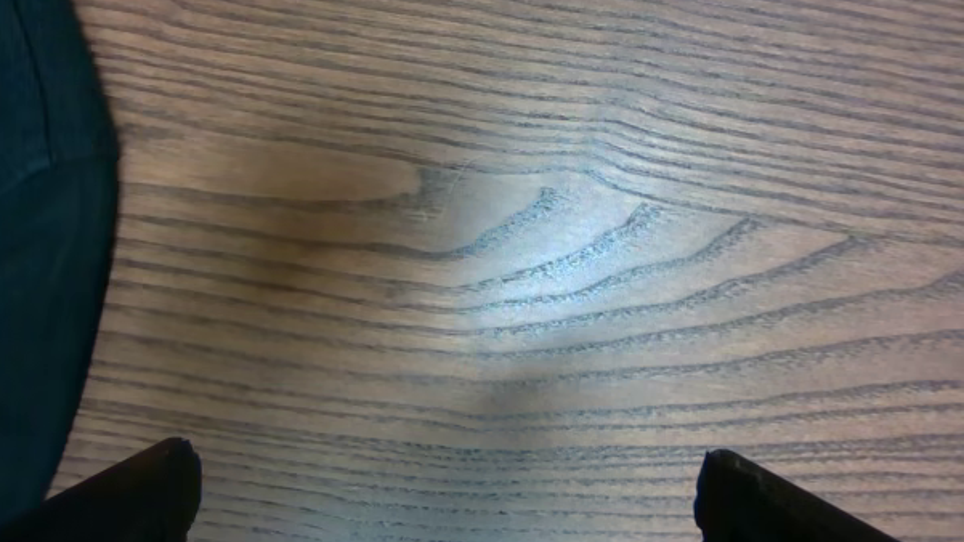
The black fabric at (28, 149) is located 5.6 in from the end effector's fingertips.
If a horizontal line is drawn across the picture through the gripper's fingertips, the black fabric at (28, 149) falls above it.
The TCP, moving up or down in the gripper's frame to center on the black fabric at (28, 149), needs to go 1.7 in up.
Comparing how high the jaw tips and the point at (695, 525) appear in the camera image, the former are higher.
